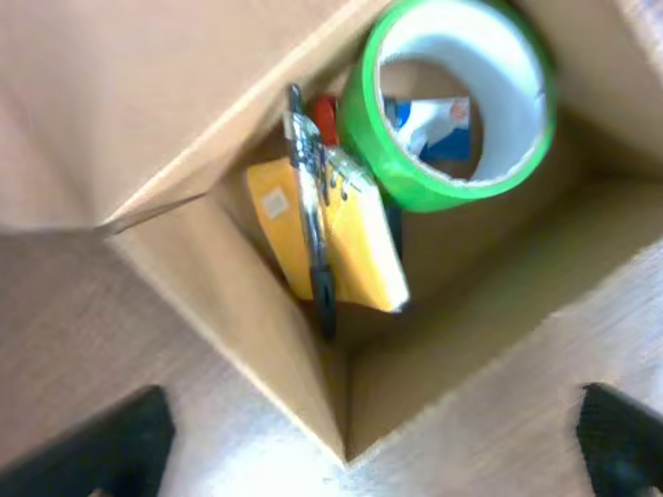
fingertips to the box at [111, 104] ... Left by 9.6 centimeters / up by 4.9 centimeters / forward by 9.4 centimeters.
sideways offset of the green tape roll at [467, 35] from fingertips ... Right by 4.0 centimeters.
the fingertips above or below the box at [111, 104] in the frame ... Below.
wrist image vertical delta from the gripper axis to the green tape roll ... Up by 7.0 centimeters.
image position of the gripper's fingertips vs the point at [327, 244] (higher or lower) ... Lower.
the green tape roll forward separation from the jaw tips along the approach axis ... 15.6 centimeters.
